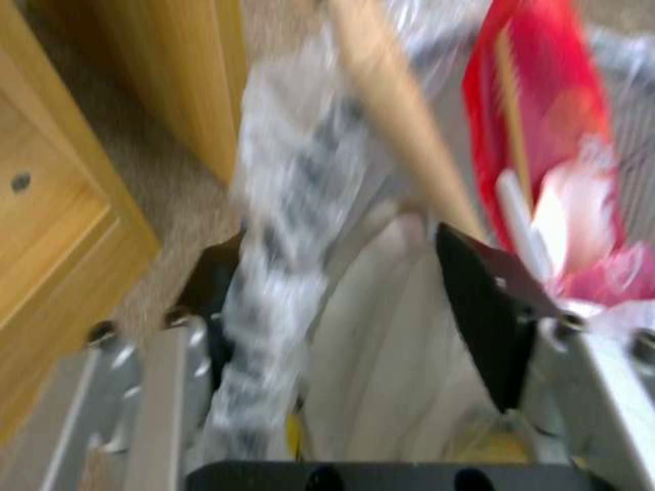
- camera to the spot at pixel x=142, y=138 distance pls
- 41.8 cm.
- camera to the spot at pixel x=125, y=115 distance pls
- 42.6 cm.
- camera to the spot at pixel x=105, y=60 distance pls
- 41.5 cm.
- camera to the spot at pixel x=105, y=44 distance pls
- 38.9 cm.
- camera to the spot at pixel x=18, y=326 distance pls
- 25.8 cm.
- camera to the spot at pixel x=195, y=40 distance pls
- 27.6 cm.
